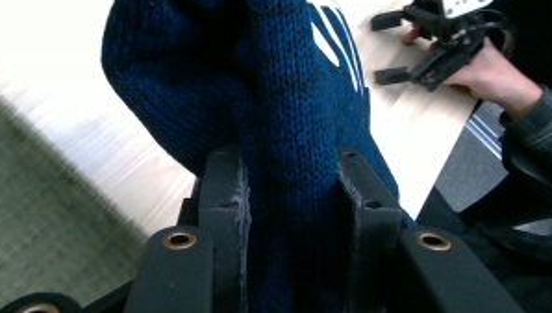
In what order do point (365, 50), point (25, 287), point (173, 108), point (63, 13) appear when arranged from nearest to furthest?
point (173, 108) < point (25, 287) < point (63, 13) < point (365, 50)

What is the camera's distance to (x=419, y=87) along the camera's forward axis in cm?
56.2

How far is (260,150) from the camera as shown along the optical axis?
9.8 cm

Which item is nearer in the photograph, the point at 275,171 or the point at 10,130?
the point at 275,171

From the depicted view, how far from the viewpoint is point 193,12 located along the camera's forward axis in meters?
0.097

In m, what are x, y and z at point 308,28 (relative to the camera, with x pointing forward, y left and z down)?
(0.088, -0.007, -0.028)

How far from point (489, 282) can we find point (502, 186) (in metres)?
0.710

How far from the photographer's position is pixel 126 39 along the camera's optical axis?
95 mm

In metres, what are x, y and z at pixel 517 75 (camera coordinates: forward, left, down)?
(0.522, -0.301, -0.102)

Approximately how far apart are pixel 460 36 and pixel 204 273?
0.499 metres

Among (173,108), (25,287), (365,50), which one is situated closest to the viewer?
(173,108)

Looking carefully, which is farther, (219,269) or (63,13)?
(63,13)

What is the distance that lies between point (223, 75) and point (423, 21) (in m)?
0.483

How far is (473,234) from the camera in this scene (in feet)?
2.045

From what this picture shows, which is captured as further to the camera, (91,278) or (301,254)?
(91,278)

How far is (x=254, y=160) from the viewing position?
10.1cm

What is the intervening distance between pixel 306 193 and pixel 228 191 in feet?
0.059

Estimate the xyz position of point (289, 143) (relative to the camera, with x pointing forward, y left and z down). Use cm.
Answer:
(8.8, -0.3, -0.3)

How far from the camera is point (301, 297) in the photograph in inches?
3.87

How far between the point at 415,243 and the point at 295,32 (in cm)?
4.9

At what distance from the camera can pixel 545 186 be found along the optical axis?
575 millimetres

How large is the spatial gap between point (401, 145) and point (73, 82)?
38.0cm

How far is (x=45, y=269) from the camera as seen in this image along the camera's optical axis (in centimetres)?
30.4
